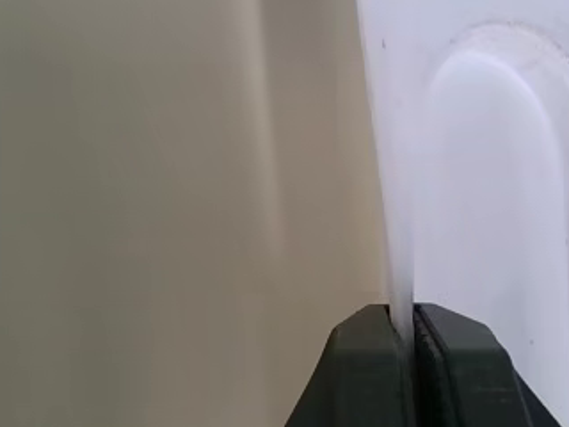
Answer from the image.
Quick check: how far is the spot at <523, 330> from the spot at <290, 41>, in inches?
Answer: 3.6
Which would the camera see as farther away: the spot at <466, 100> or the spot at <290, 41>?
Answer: spot at <290, 41>
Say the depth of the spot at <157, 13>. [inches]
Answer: 6.3
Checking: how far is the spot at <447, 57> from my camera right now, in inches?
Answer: 5.6
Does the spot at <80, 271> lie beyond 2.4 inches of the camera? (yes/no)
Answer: Yes
